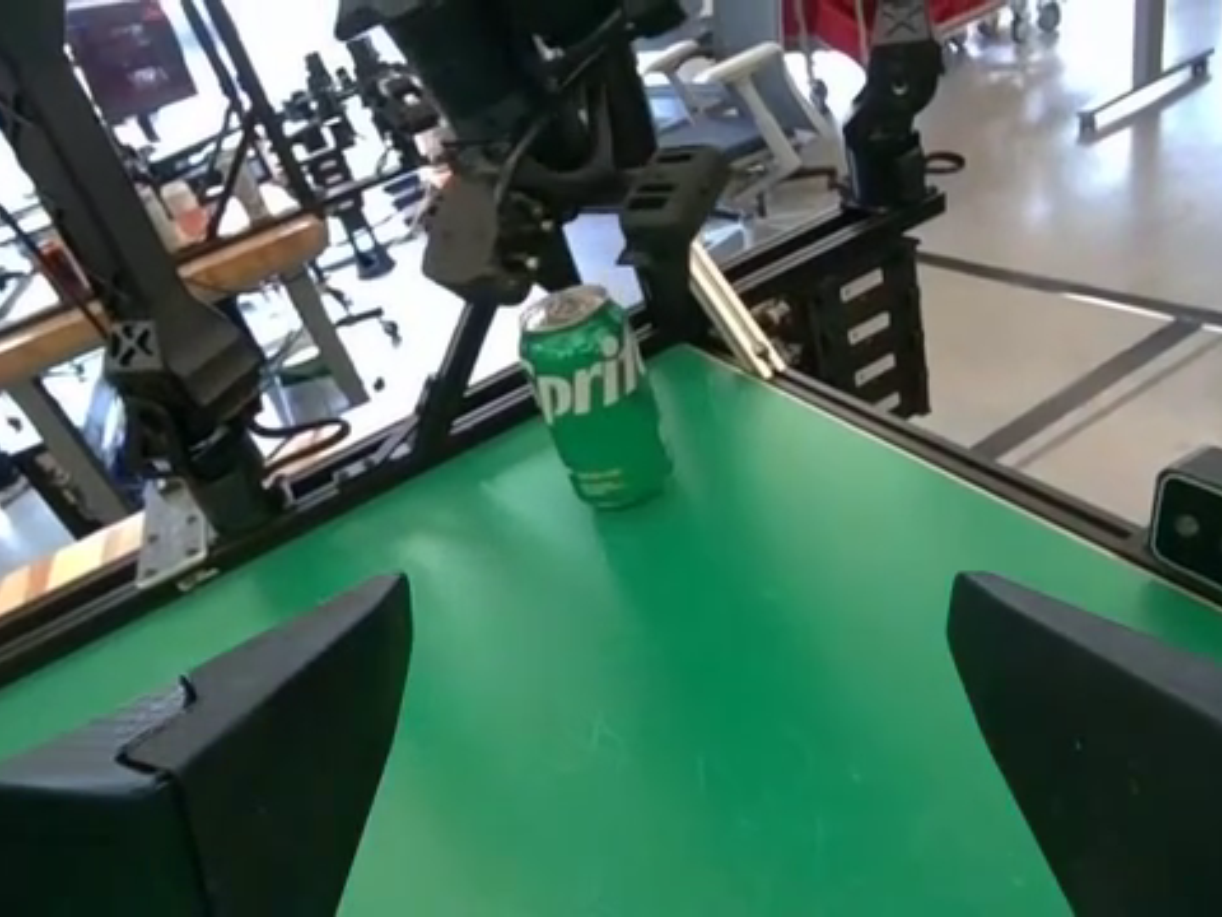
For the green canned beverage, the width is 2.4 inches.
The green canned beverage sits 18.9 inches from the camera.
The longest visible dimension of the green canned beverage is 5.3 inches.
